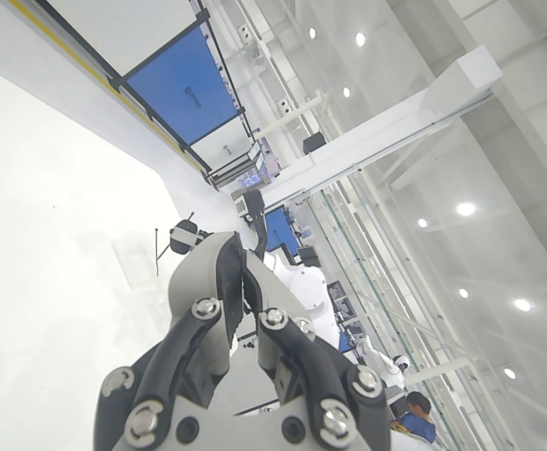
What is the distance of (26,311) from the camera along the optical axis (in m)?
0.22

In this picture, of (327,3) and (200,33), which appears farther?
(327,3)

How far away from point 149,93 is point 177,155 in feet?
2.26

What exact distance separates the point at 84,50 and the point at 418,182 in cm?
455.1

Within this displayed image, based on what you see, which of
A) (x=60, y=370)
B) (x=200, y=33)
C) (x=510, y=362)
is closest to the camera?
(x=60, y=370)

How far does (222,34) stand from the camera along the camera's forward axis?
4.63 m

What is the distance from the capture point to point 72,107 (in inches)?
58.89

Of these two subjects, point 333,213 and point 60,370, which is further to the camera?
point 333,213

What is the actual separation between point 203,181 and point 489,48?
3244 mm

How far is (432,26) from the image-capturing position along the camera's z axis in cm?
318.7

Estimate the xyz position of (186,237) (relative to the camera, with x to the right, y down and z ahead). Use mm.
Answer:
(-141, 20, 387)

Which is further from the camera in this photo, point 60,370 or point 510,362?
point 510,362

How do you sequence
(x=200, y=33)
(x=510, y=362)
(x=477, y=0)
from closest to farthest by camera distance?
(x=200, y=33) → (x=477, y=0) → (x=510, y=362)

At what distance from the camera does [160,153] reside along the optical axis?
250.6 cm

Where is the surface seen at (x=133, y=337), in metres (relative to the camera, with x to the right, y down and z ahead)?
(-0.209, 0.167, 0.332)

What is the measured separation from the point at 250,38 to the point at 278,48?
0.66 m

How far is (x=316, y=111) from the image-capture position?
5023mm

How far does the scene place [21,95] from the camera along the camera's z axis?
37.4 centimetres

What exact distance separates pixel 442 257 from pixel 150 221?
491.3 centimetres

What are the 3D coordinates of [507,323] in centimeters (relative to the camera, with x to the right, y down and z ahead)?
(324.7, 138.3, 372.3)

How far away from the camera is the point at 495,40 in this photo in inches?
104.18

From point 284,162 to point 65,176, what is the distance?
4724 millimetres

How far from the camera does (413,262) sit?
479.6 cm
